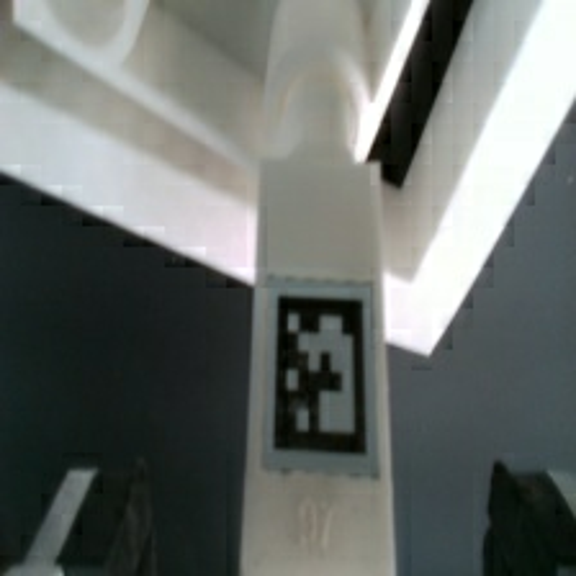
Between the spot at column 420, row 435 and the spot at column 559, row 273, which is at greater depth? the spot at column 420, row 435
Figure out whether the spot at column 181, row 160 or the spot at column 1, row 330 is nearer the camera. the spot at column 181, row 160
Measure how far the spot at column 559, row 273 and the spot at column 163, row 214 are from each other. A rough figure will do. about 0.17 m
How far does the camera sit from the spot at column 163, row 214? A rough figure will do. about 0.14 m
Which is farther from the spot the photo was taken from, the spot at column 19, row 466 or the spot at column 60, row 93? the spot at column 19, row 466
